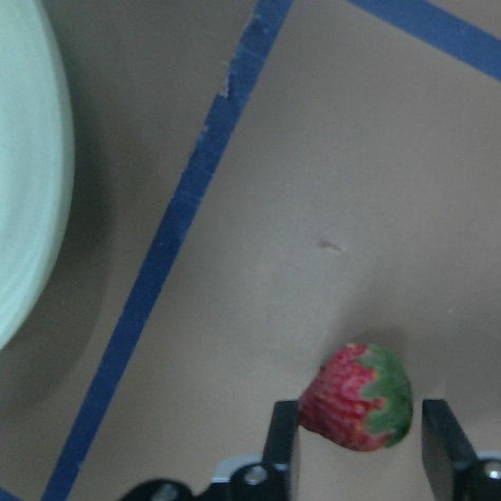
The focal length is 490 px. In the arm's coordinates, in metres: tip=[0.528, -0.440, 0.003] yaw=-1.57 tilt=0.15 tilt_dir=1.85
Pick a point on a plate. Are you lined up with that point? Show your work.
Plate: at (27, 118)
Where the gripper would land: (360, 430)
Offset right in the picture ≈ -0.102 m
Offset up in the picture ≈ 0.103 m
Picture right, in the arm's axes = (cos(yaw), sin(yaw)) = (cos(-1.57), sin(-1.57)) = (0.001, -1.000)
Picture up, in the arm's axes = (-sin(yaw), cos(yaw)) = (1.000, 0.001)
Move = offset right * picture right + offset up * picture up = -0.102 * (0.001, -1.000) + 0.103 * (1.000, 0.001) = (0.103, 0.102) m
Target = tip + move = (0.528, -0.440) + (0.103, 0.102) = (0.631, -0.338) m
Distance to move = sqrt(0.103^2 + 0.102^2) = 0.145 m
Lined up (within 0.02 m)? 0.145 >= 0.02, so no
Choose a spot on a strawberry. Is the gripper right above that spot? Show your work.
Strawberry: at (357, 404)
Where the gripper would land: (360, 430)
Offset right in the picture ≈ 0.001 m
Offset up in the picture ≈ 0.017 m
Picture right, in the arm's axes = (cos(yaw), sin(yaw)) = (cos(-1.57), sin(-1.57)) = (0.001, -1.000)
Picture up, in the arm's axes = (-sin(yaw), cos(yaw)) = (1.000, 0.001)
Move = offset right * picture right + offset up * picture up = 0.001 * (0.001, -1.000) + 0.017 * (1.000, 0.001) = (0.017, -0.001) m
Target = tip + move = (0.528, -0.440) + (0.017, -0.001) = (0.545, -0.441) m
Distance to move = sqrt(0.017^2 + (-0.001)^2) = 0.017 m
Lined up (within 0.02 m)? 0.017 < 0.02, so yes
